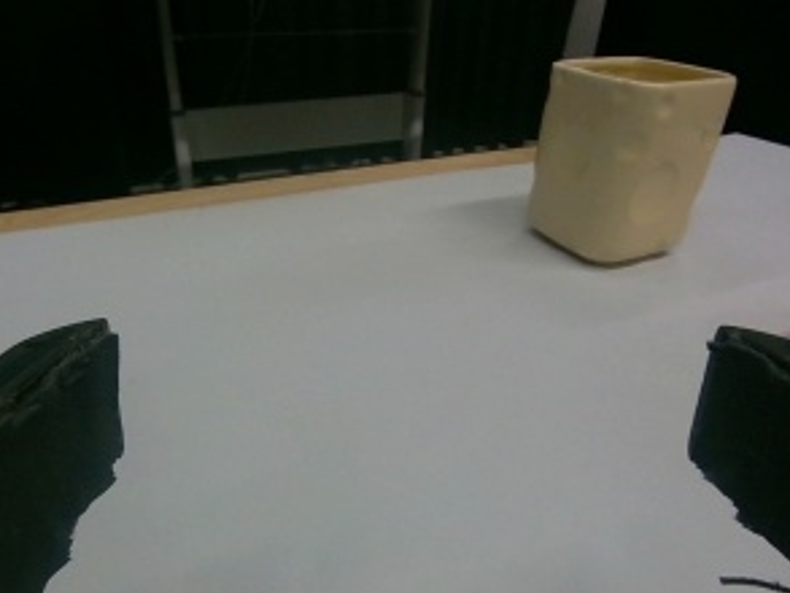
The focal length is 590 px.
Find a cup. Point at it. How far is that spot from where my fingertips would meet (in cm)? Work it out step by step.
Where the fingertips would meet: pixel (400, 363), depth ≈ 11.4 cm
Cup: pixel (634, 117), depth ≈ 31.7 cm
Ahead = object depth - fingertip depth = 31.7 - 11.4 = 20.3 cm
Right of the fingertips ≈ 14.5 cm
Down from the fingertips ≈ -12.1 cm
Straight-line distance = √(ahead² + right² + down²) = √(20.3² + 14.5² + (-12.1)²) = 27.7 cm
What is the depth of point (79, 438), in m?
0.08
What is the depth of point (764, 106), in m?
1.05
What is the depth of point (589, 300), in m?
0.34
